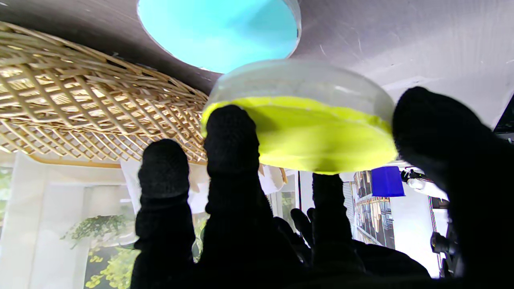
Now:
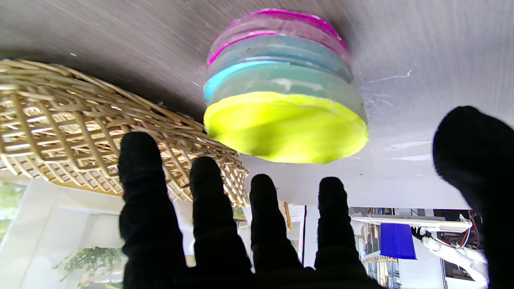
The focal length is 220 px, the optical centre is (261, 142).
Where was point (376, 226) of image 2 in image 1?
[367, 172]
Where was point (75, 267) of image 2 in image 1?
[82, 235]
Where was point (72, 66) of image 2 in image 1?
[10, 19]
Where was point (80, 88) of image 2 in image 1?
[22, 42]
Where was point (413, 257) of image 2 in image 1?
[402, 194]
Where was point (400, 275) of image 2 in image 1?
[392, 212]
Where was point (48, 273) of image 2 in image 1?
[57, 243]
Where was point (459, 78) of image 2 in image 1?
out of view
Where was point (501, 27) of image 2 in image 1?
out of view
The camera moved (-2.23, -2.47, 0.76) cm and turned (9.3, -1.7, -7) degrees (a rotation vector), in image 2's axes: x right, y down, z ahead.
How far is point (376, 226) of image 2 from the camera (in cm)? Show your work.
Match in image 1: (367, 172)
Lens distortion: small
Corrected for the turn = (367, 172) rotated by (-9.3, 1.7, 7) degrees = (373, 224)
Parallax in x = 373 − 376 = -3 px, too small to triangulate
Depth by eye ≈ 214.4 cm
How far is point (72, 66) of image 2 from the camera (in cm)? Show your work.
Match in image 1: (10, 19)
Lens distortion: too large to triangulate
Depth by eye ≈ 16.3 cm
